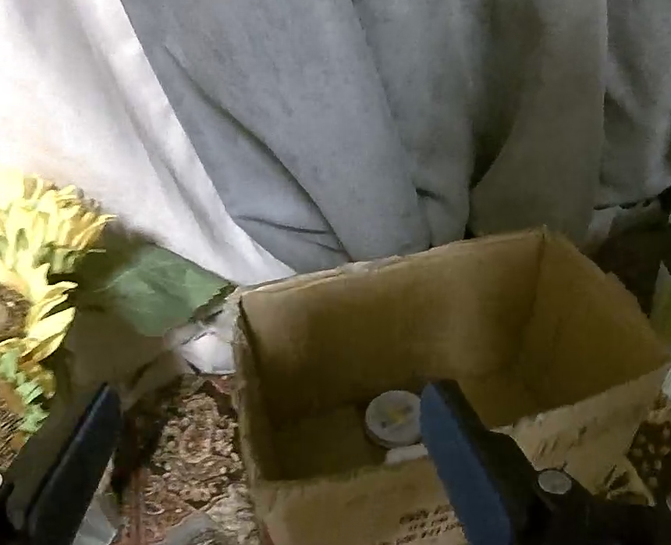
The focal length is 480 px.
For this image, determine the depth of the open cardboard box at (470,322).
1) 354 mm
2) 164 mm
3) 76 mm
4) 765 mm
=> 1
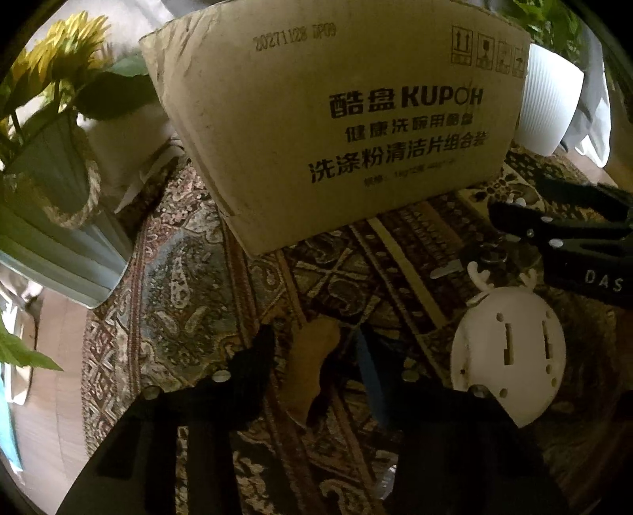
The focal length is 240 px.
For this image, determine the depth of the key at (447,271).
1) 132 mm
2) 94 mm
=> 1
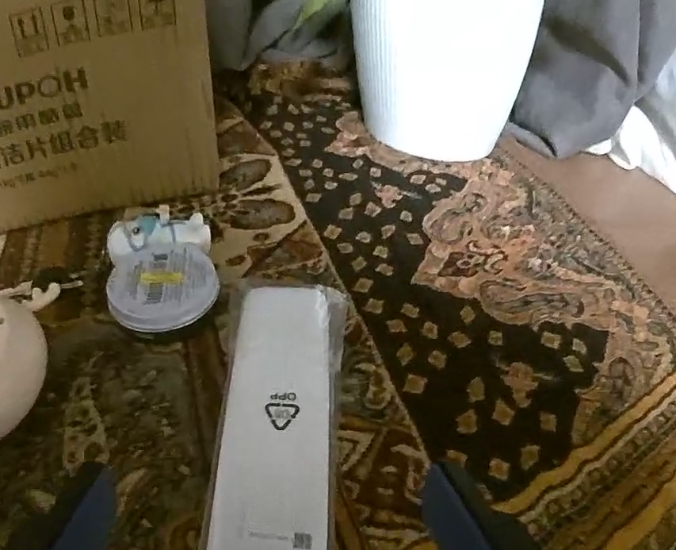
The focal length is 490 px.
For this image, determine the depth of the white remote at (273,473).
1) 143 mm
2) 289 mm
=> 1
